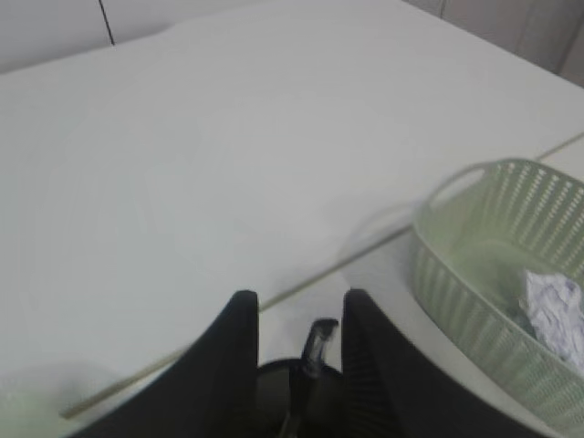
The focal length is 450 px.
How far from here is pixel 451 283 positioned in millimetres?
311

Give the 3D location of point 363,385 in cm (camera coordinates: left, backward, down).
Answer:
(-1.5, -9.3, 3.7)

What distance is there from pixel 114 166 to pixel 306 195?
22.6cm

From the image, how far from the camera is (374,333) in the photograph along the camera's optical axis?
9.3 centimetres

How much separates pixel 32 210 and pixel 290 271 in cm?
28.1

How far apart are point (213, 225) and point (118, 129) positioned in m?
0.217

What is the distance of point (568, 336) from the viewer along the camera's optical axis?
31.0 centimetres

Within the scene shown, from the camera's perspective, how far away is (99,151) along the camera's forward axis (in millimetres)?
542

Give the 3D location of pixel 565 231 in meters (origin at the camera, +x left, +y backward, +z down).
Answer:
(-0.237, -0.393, 0.024)

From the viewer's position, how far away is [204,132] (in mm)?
567

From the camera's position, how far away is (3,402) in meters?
0.290

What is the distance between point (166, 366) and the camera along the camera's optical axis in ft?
1.163

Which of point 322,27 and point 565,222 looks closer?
point 565,222

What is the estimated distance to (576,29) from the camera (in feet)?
5.353

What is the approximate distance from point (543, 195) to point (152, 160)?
40.8cm

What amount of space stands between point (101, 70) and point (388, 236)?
500 mm

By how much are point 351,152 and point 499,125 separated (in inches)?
7.86

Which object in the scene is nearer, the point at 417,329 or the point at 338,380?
the point at 338,380

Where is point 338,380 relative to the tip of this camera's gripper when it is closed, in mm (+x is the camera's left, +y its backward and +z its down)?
(-23, -129, 66)

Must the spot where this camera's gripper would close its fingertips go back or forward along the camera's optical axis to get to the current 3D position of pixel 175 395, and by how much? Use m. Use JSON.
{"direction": "back", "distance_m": 0.048}

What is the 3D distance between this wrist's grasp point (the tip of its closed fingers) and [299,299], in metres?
0.282

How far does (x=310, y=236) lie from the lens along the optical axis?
44.7 centimetres

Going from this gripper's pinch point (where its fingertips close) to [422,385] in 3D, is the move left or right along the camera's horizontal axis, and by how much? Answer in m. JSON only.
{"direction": "right", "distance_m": 0.019}

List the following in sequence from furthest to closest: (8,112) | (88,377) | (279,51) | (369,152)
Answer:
1. (279,51)
2. (8,112)
3. (369,152)
4. (88,377)

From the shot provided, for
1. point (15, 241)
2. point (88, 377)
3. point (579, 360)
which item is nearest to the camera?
point (579, 360)

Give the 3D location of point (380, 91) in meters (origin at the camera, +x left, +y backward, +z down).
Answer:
(-0.124, -0.632, -0.158)

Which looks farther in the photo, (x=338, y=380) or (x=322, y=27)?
(x=322, y=27)
